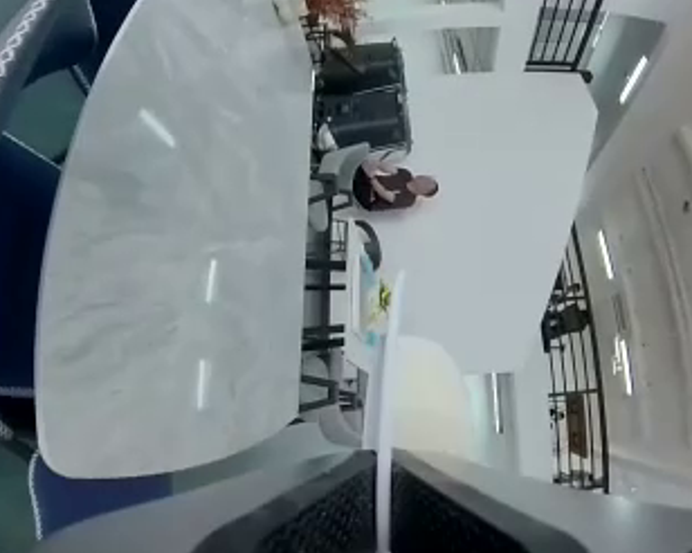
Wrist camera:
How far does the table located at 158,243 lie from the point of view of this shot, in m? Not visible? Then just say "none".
Estimated at 0.39 m.

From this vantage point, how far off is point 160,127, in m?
0.39 m or so.

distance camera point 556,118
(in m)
3.67 m.

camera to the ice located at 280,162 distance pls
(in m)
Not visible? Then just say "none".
none

